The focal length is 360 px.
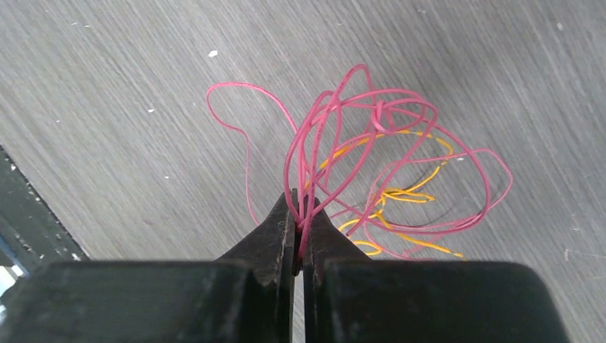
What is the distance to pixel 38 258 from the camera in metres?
0.31

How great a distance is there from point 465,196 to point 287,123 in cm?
12.7

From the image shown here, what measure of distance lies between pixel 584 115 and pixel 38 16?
1.183 feet

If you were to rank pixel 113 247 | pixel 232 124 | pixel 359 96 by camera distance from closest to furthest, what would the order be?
pixel 359 96
pixel 232 124
pixel 113 247

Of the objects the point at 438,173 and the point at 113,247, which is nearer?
the point at 438,173

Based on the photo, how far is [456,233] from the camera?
0.796 feet

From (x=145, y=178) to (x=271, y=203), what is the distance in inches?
3.85

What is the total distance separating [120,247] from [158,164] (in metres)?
0.08

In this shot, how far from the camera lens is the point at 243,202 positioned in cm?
26.2

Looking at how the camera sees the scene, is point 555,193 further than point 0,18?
No

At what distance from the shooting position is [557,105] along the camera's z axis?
209 millimetres

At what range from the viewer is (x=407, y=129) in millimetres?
228

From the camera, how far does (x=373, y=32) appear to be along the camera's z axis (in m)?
0.21

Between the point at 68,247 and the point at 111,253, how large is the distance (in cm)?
4.0

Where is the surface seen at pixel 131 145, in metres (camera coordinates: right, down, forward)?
(-0.126, -0.019, 0.264)

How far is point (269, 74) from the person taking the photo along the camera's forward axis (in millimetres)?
232

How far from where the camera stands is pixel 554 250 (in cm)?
23.5

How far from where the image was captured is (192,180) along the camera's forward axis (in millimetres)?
264

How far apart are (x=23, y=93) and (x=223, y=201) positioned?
170 mm

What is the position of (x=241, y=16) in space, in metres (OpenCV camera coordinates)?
(-0.039, -0.098, 0.224)

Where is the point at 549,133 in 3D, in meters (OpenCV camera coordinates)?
(0.150, -0.023, 0.214)

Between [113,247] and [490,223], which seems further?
[113,247]

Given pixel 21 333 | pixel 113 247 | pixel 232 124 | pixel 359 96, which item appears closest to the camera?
pixel 21 333
